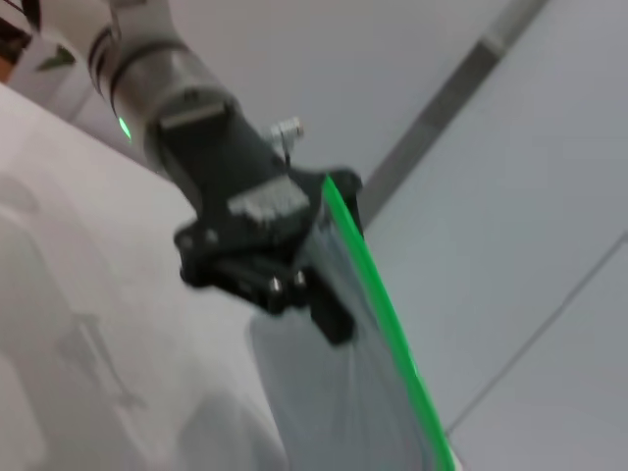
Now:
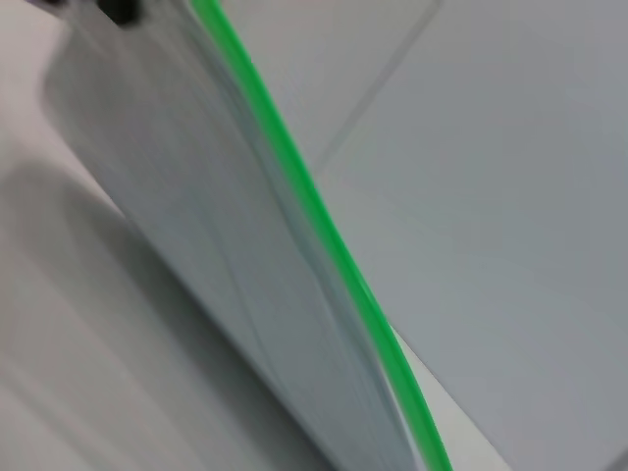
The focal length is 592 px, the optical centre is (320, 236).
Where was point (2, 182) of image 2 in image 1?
[188, 443]
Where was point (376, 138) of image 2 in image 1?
[554, 385]
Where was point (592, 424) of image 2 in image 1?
out of view
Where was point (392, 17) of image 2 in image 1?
[576, 260]
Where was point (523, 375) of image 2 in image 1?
out of view
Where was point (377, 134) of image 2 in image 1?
[555, 381]
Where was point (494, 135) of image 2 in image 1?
out of view
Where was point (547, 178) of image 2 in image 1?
out of view
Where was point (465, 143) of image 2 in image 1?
out of view
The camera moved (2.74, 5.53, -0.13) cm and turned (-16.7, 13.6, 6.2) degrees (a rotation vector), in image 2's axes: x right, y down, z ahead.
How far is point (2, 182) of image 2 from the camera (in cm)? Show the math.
Same point in image 1: (188, 443)
Lens distortion: small
Without the rotation = (188, 443) rotated by (16.7, -13.6, -6.2) degrees = (57, 292)
Shift in y = 292 − 182 = 110 px
Pixels from centre = 292 − 236 = 56 px
Depth = (focal length × move down − pixels from centre × move ahead) ÷ shift = (592 × 5.53 − 56 × (-0.13)) ÷ 110 = (3273.76 − (-7.28)) ÷ 110 = 3281.04 ÷ 110 = 29.8 cm
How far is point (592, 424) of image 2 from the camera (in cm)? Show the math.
Same point in image 1: out of view, so can't triangulate
Depth ≈ 54.8 cm
